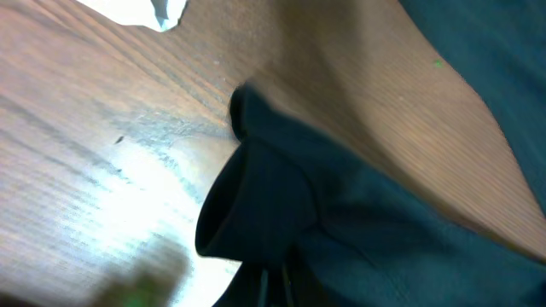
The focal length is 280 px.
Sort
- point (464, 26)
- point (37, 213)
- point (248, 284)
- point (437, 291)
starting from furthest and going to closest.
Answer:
point (437, 291) > point (464, 26) > point (37, 213) > point (248, 284)

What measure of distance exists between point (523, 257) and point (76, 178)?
438 millimetres

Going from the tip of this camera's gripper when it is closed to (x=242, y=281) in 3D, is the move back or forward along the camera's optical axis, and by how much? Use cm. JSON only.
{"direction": "back", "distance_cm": 3.2}

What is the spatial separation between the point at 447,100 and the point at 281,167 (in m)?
0.169

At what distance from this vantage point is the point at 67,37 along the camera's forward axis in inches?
7.46

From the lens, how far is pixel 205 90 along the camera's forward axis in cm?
21.2

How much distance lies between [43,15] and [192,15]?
9.7 centimetres

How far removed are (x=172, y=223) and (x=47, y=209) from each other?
0.290 ft

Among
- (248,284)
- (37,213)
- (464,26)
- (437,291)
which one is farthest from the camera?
(437,291)

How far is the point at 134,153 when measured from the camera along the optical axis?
0.207 m

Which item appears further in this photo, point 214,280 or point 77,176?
point 214,280

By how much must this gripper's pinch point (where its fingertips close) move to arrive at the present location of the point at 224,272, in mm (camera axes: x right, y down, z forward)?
(-42, 67, 138)

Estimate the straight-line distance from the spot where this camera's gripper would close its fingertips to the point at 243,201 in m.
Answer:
0.131

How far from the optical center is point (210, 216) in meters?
0.224

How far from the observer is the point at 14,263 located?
0.658 ft

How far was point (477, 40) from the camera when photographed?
0.833ft

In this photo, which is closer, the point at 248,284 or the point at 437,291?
the point at 248,284

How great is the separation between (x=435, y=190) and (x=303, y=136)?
5.68 inches

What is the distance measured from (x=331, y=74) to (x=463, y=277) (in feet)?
0.836

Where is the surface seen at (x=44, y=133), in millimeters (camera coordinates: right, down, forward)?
(-163, -14, 194)

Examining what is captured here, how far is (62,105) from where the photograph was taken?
0.636 feet

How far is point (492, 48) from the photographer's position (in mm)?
258

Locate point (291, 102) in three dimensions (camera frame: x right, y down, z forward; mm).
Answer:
(13, -42, 227)

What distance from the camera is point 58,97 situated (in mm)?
193

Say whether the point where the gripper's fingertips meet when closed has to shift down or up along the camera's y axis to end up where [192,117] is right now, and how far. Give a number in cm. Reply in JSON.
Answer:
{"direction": "up", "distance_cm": 6.2}

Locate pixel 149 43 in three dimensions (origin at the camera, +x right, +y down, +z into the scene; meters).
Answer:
(-0.092, -0.080, 0.200)

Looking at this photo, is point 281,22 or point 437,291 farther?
point 437,291
